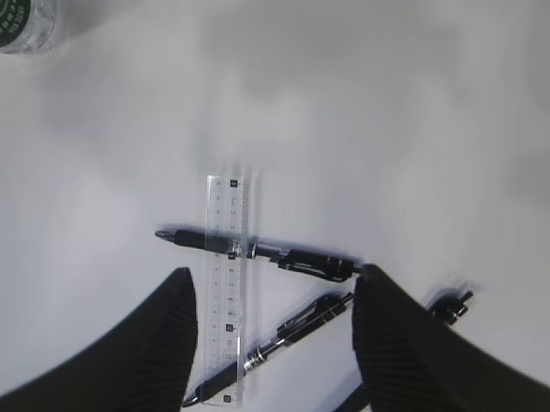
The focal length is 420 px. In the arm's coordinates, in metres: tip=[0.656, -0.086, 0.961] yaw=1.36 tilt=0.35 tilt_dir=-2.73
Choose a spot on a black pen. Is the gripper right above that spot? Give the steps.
Black pen: at (327, 266)
Spot straight below the gripper: (320, 191)
Error right in the image ≈ 0.006 m
Error up in the image ≈ -0.048 m
Image right, in the arm's axes = (cos(yaw), sin(yaw)) = (cos(1.36), sin(1.36)) = (0.209, 0.978)
Image up, in the arm's axes = (-sin(yaw), cos(yaw)) = (-0.978, 0.209)
Move = error right × image right + error up × image up = 0.006 × (0.209, 0.978) + (-0.048) × (-0.978, 0.209) = (0.048, -0.004) m
New position = tip + move = (0.656, -0.086) + (0.048, -0.004) = (0.704, -0.090) m
Distance to move = √(0.048² + (-0.004)²) = 0.048 m
Lined up (within 0.02 m)? 0.048 ≥ 0.02, so no
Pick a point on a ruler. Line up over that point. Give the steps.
Ruler: at (224, 345)
Spot straight below the gripper: (320, 191)
Error right in the image ≈ -0.067 m
Error up in the image ≈ -0.112 m
Image right, in the arm's axes = (cos(yaw), sin(yaw)) = (cos(1.36), sin(1.36)) = (0.209, 0.978)
Image up, in the arm's axes = (-sin(yaw), cos(yaw)) = (-0.978, 0.209)
Move = error right × image right + error up × image up = -0.067 × (0.209, 0.978) + (-0.112) × (-0.978, 0.209) = (0.096, -0.089) m
New position = tip + move = (0.656, -0.086) + (0.096, -0.089) = (0.752, -0.175) m
Distance to move = √(0.096² + (-0.089)²) = 0.131 m
Lined up to begin with (within 0.02 m)? 0.131 ≥ 0.02, so no
